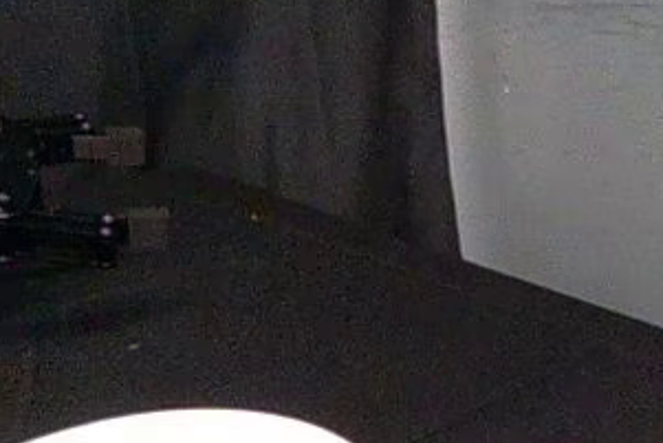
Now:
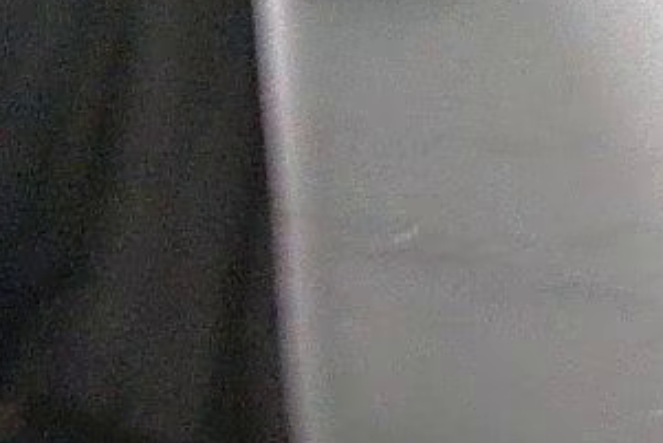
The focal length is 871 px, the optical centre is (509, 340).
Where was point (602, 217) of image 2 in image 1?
out of view
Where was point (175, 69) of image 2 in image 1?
out of view
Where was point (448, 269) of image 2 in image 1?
[612, 19]
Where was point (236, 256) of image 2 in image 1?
[382, 11]
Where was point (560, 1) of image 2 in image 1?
out of view
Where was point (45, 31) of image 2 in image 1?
out of view
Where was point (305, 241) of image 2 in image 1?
out of view
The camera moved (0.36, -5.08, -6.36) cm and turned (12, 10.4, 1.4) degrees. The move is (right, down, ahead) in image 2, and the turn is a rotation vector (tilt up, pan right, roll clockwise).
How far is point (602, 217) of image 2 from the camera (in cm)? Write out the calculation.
In image 1: out of view, so can't triangulate
Estimated depth ≈ 82.2 cm
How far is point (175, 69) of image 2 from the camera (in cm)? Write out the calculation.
In image 1: out of view, so can't triangulate
Estimated depth ≈ 93.2 cm
